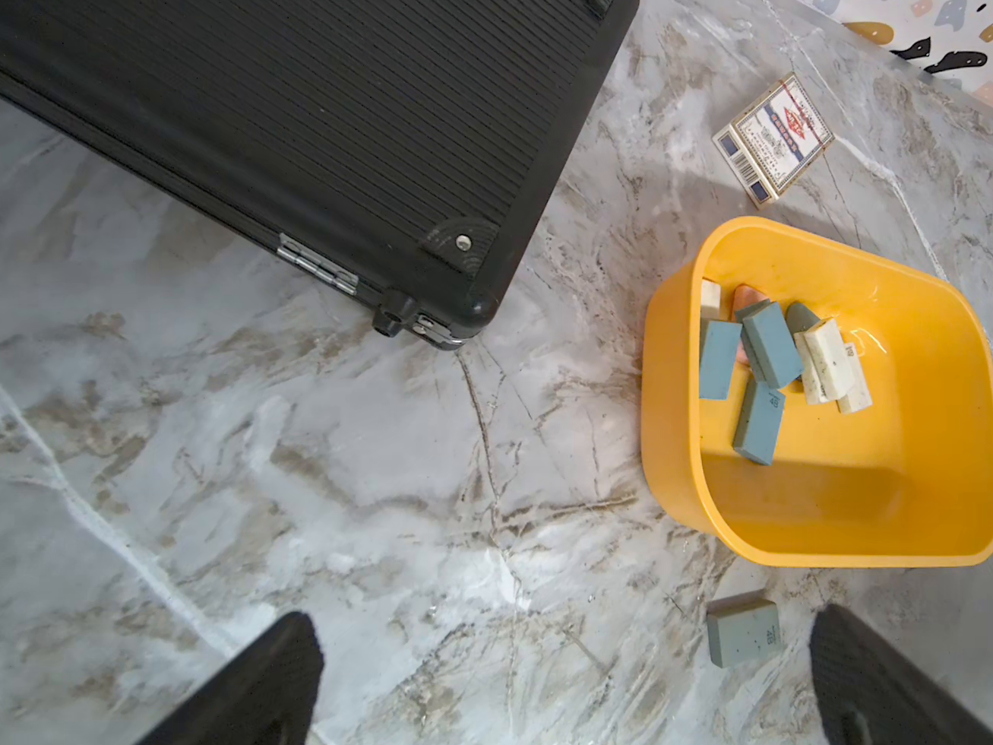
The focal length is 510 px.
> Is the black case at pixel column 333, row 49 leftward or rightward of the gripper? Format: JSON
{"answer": "left"}
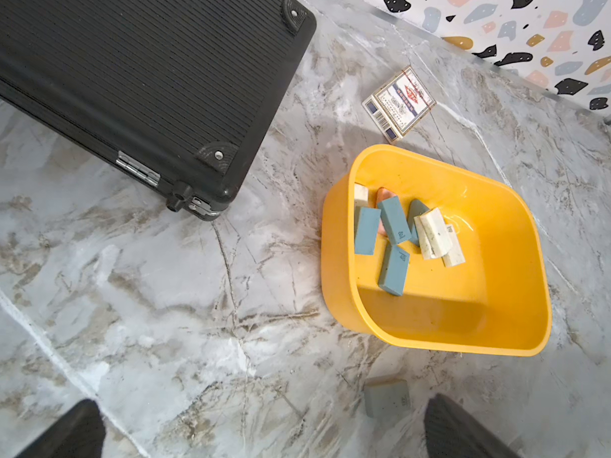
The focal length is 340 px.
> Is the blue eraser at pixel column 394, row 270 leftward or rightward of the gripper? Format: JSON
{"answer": "right"}
